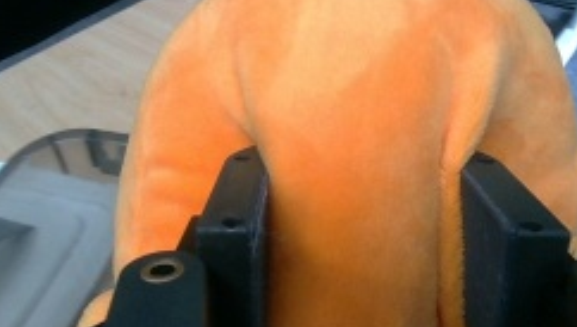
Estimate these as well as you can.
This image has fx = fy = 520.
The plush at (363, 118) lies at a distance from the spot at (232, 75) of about 1.1 inches.
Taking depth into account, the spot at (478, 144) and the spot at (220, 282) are 2.1 inches apart.
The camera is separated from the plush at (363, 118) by 3.5 inches.
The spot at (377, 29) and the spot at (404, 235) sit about 1.4 inches from each other.
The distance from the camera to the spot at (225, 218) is 3.0 inches.
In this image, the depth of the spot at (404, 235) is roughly 3.4 inches.
